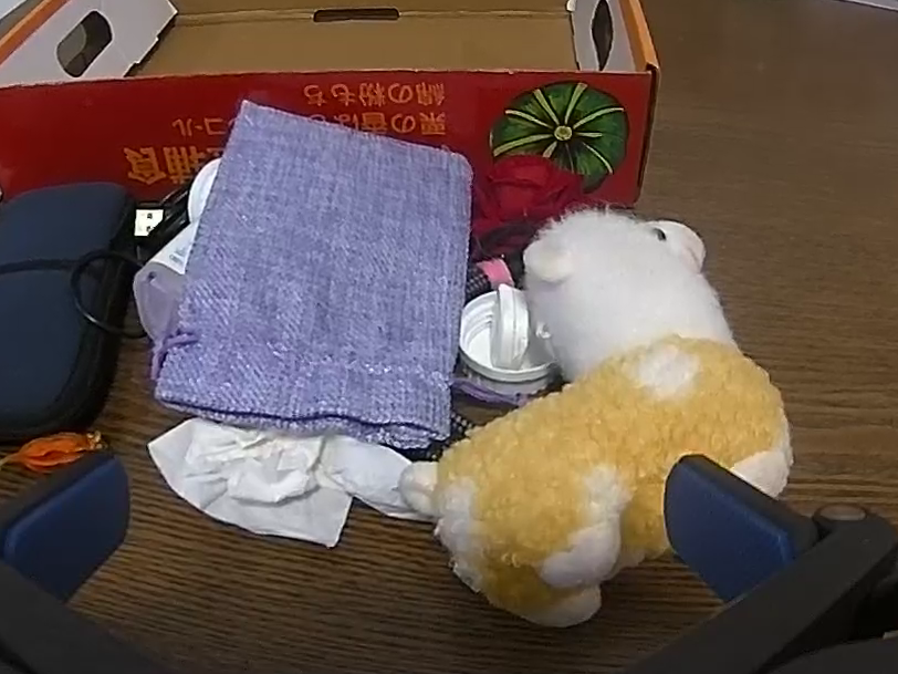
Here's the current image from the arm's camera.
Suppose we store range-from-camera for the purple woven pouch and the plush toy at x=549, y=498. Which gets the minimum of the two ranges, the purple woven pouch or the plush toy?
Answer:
the plush toy
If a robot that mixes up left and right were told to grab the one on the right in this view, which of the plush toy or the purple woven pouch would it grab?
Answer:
the purple woven pouch
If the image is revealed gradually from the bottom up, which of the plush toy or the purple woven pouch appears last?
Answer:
the purple woven pouch
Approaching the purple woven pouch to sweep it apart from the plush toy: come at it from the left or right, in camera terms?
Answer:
right
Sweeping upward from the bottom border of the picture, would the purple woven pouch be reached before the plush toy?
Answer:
no
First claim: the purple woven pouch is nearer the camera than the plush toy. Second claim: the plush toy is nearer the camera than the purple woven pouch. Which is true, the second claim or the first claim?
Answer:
the second claim
